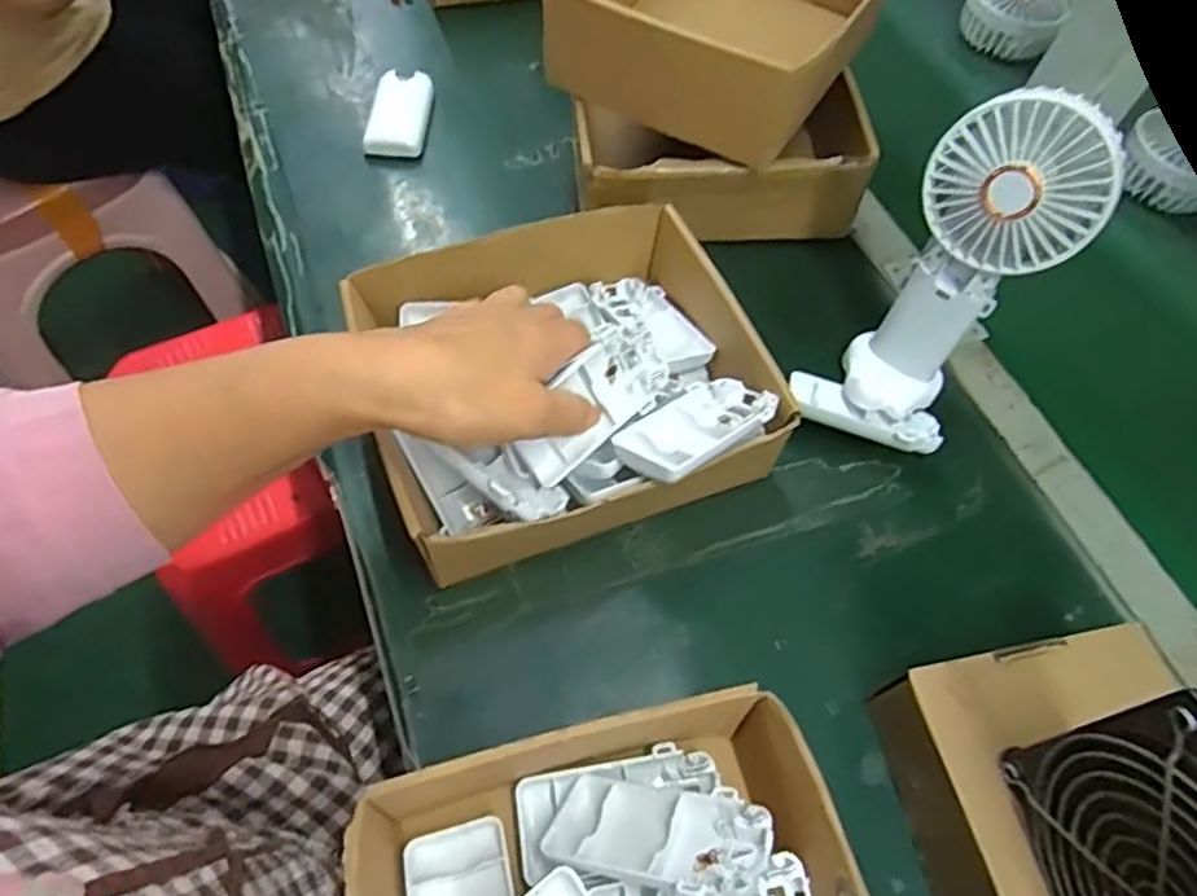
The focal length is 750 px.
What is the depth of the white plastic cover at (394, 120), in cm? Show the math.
Opposite edges: (417, 70), (398, 159)
Physical span ~ 7.2 cm
Span in pixels = sqrt((417 - 398)**2 + (159 - 70)**2) = 91 px
Distance from the camera = focal length * physical span / span in pixels = 750 * 7.2 / 91 = 59.3 cm
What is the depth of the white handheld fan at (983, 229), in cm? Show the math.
Opposite edges: (1083, 96), (834, 429)
Physical span ~ 23.1 cm
Span in pixels = sqrt((1083 - 834)**2 + (429 - 96)**2) = 416 px
Distance from the camera = focal length * physical span / span in pixels = 750 * 23.1 / 416 = 41.6 cm
